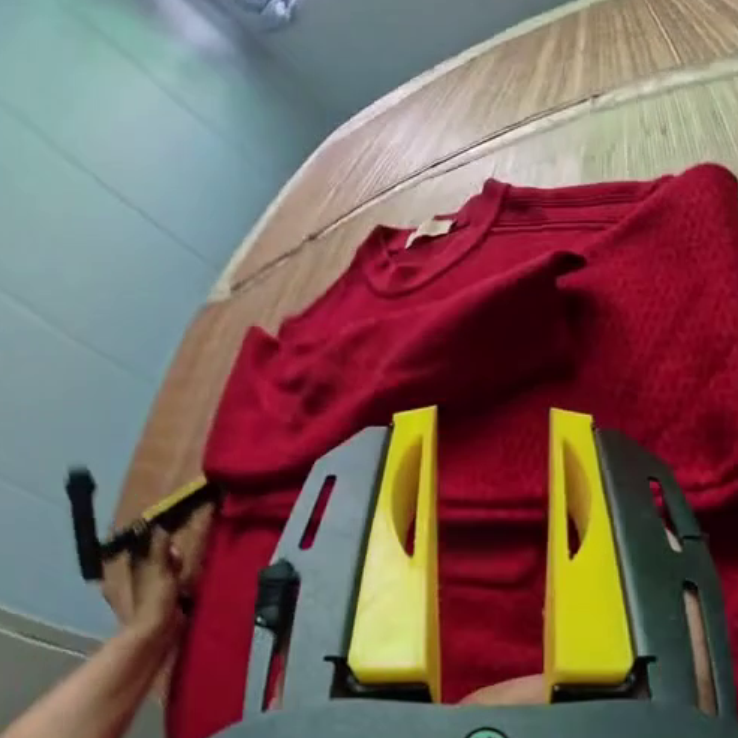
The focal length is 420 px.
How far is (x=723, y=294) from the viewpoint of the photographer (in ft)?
0.58

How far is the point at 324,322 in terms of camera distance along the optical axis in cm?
57.6

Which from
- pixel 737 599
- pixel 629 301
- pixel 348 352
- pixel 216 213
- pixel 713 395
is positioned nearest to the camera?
pixel 737 599

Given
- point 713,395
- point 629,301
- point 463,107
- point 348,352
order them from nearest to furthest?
point 713,395 < point 629,301 < point 348,352 < point 463,107

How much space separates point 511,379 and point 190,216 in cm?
205.5

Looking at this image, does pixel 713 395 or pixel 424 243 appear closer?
pixel 713 395

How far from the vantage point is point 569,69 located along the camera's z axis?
0.57m

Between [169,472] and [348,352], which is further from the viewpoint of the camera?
[169,472]

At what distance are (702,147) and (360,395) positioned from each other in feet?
1.29

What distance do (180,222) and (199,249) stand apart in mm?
160

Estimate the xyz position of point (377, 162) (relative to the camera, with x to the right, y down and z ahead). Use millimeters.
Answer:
(-2, -465, 920)

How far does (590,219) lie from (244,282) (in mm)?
986

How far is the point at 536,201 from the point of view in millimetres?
379

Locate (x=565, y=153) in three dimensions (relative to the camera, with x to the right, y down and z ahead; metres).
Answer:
(0.205, -0.257, 0.421)

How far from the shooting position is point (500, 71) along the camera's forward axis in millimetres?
791

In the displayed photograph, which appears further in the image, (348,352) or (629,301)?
(348,352)

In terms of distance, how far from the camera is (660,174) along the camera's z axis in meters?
0.30

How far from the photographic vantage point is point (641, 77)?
415mm

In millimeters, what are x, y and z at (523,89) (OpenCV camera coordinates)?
(231, -506, 634)

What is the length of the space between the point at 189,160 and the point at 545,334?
2.18 meters

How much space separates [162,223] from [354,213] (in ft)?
4.76

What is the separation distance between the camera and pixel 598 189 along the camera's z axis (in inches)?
12.90

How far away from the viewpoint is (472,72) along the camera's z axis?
0.93 m
